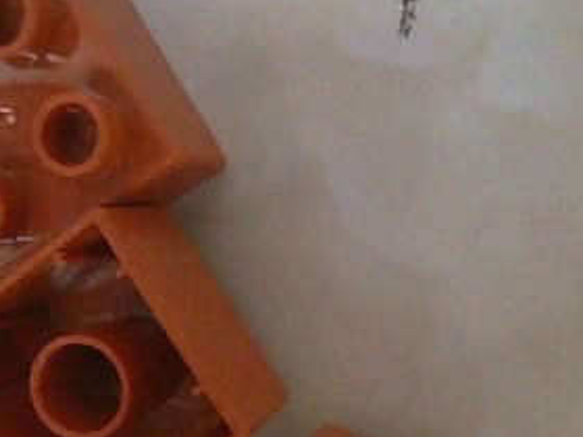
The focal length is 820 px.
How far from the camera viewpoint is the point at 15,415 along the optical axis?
108mm

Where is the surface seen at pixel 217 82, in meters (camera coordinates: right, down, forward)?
(-0.010, -0.019, 0.115)

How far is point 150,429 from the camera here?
0.112 m

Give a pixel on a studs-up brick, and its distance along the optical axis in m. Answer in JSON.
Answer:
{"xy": [40, 103], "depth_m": 0.104}

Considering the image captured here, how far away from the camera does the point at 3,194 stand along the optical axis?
0.325ft

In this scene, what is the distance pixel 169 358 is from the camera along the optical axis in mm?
108

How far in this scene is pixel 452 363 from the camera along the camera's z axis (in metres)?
0.108

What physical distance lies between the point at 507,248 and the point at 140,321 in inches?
1.93

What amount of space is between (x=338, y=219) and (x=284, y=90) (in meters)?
0.019

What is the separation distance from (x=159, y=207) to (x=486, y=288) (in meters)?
0.045

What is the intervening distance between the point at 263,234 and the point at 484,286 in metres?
0.031

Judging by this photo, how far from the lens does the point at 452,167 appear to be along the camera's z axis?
10.7 cm

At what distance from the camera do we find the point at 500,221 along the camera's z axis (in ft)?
0.347

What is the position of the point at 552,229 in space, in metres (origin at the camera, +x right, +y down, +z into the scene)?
(0.034, 0.001, 0.104)

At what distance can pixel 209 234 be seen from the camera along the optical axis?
116mm
